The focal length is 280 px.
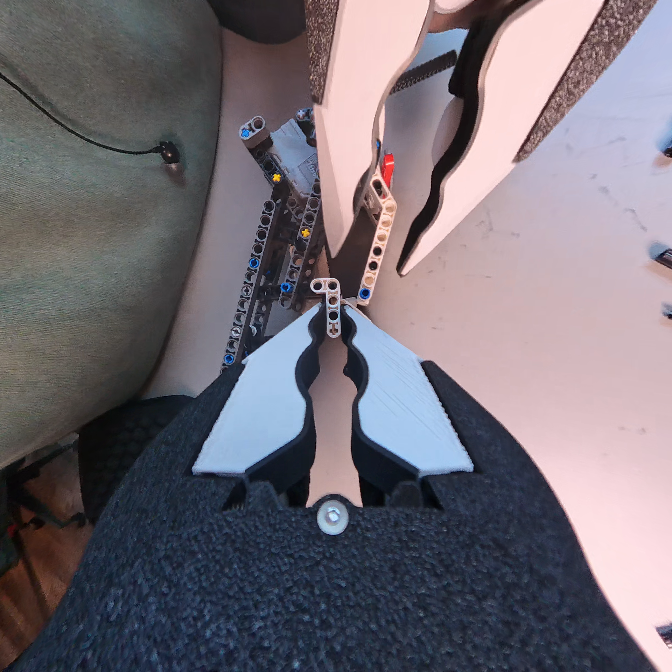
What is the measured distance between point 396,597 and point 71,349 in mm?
229

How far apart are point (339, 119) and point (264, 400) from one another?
98mm

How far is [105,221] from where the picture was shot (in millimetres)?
182

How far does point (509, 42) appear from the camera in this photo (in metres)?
0.083

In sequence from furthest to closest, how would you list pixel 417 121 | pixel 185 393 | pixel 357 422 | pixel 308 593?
pixel 185 393 → pixel 417 121 → pixel 357 422 → pixel 308 593

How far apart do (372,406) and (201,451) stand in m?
0.045

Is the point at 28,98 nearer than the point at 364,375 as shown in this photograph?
No

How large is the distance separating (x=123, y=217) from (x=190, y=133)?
96mm

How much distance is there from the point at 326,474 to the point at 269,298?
139mm

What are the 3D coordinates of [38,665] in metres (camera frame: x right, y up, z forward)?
(-0.041, -0.046, 0.039)

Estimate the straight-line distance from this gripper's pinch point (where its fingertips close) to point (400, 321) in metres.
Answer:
0.061

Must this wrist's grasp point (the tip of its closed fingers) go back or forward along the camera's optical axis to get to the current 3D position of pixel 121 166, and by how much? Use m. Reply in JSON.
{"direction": "forward", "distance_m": 0.033}

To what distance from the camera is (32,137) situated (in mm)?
143

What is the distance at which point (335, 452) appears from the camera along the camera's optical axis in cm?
21.1

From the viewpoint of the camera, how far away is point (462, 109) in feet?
0.352

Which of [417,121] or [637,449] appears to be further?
[417,121]

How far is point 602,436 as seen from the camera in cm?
15.4

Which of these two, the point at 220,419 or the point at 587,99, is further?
the point at 587,99

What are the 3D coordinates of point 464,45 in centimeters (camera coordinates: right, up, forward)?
(4.7, 10.7, 10.3)

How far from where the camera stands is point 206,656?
3.7cm

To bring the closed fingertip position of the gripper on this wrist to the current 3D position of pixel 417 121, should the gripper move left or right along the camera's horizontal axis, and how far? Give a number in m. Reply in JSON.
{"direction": "right", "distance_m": 0.056}

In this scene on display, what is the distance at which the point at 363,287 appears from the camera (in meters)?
0.150

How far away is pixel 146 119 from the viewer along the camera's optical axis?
19.7 centimetres

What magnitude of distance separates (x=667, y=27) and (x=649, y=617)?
1.002 ft

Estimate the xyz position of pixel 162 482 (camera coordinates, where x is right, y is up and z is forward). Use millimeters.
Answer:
(-37, -32, 61)

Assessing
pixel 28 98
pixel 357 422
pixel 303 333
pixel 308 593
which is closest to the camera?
pixel 308 593

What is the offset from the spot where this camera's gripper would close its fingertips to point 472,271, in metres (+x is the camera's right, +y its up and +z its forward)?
(0.087, 0.027, 0.026)
